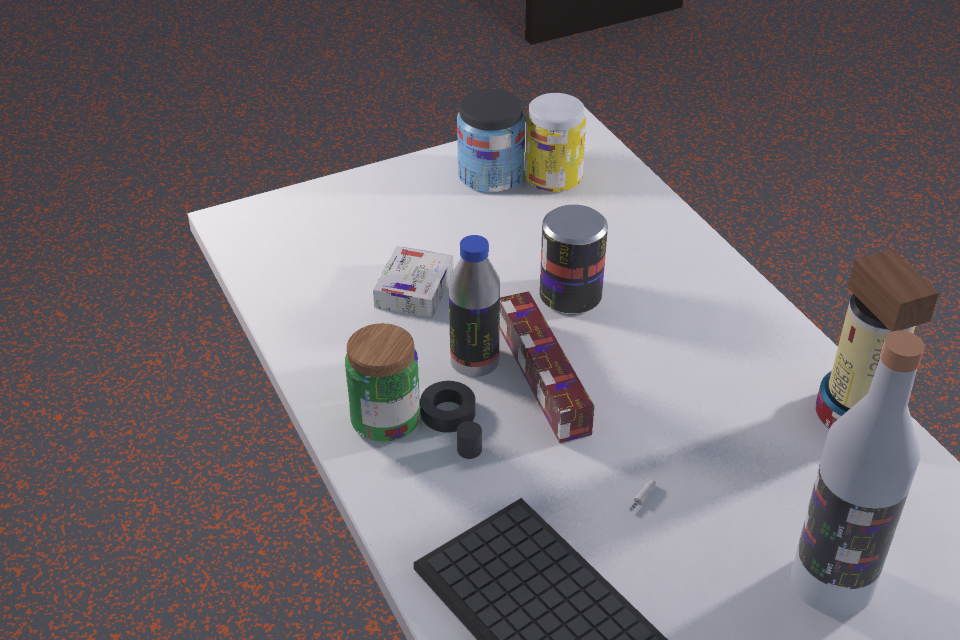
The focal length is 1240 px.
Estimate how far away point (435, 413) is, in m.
1.298
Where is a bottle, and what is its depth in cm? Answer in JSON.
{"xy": [861, 488], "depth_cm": 102.0}
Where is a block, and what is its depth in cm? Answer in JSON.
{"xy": [892, 290], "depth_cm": 117.7}
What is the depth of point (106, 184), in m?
2.803
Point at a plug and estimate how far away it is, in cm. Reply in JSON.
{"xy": [643, 494], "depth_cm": 122.8}
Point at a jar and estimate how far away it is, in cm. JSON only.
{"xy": [555, 142], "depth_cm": 157.2}
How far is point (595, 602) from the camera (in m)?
1.124
